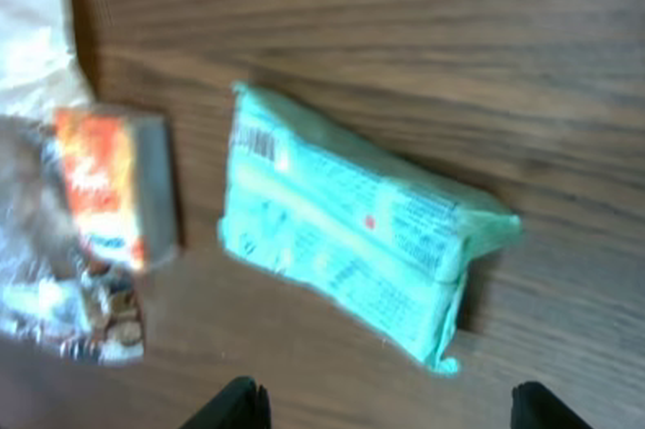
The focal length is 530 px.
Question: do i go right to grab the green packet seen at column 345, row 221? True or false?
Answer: false

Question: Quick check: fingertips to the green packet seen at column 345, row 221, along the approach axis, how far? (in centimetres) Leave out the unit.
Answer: 9.4

